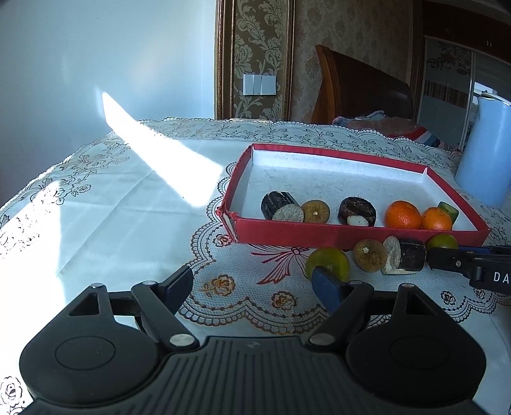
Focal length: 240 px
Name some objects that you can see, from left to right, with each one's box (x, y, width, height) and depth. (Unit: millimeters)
red shallow box: [217, 144, 273, 106]; 334 mm
white light switch: [243, 74, 11, 21]; 861 mm
dark cut vegetable piece: [261, 191, 43, 31]; 207 mm
white light switch: [261, 75, 15, 20]; 904 mm
brown round fruit: [301, 200, 29, 23]; 218 mm
green round fruit: [305, 248, 45, 34]; 163 mm
wooden headboard: [311, 45, 103, 79]; 1174 mm
dark cut vegetable piece: [338, 197, 39, 29]; 227 mm
brown round fruit: [353, 239, 35, 34]; 176 mm
dark cut vegetable piece: [382, 236, 44, 39]; 163 mm
green round fruit: [425, 233, 33, 19]; 167 mm

